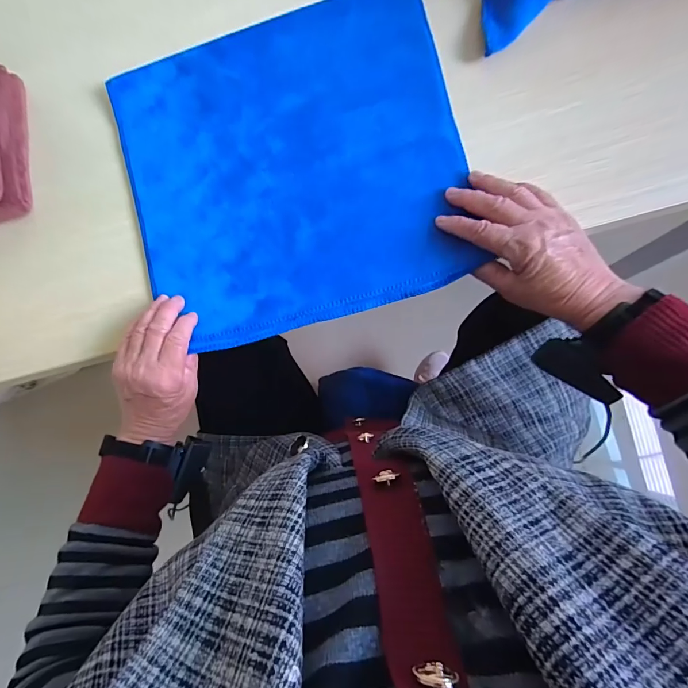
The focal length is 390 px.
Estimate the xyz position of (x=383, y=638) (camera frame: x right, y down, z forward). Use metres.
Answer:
(0.015, 0.122, 0.151)

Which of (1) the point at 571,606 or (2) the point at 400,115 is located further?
(2) the point at 400,115

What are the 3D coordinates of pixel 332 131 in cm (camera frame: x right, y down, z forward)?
(-1.6, -21.4, 41.9)

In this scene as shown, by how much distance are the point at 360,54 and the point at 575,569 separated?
484 millimetres

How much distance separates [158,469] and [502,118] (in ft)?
1.60

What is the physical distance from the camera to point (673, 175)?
413mm

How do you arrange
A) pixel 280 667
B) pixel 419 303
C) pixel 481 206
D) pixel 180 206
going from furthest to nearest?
pixel 419 303, pixel 180 206, pixel 481 206, pixel 280 667

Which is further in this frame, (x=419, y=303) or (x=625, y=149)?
(x=419, y=303)

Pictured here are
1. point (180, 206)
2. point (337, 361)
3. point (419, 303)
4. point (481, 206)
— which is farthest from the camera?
point (337, 361)

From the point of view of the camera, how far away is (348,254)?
391 millimetres

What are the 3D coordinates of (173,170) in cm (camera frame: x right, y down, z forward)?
(-18.4, -18.3, 41.6)

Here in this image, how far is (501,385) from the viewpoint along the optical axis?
0.48m

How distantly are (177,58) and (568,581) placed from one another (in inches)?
22.15

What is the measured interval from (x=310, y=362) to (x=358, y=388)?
64.9 cm

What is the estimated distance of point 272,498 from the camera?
0.660 ft

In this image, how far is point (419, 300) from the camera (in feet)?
3.66

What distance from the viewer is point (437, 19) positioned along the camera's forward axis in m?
0.45

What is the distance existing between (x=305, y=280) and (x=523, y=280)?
19.4 cm

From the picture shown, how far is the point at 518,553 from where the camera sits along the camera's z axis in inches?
5.91

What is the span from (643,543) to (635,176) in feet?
1.27

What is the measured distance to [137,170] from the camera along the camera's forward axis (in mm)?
418

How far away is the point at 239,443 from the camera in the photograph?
1.573 feet

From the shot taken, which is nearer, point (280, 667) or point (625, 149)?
point (280, 667)
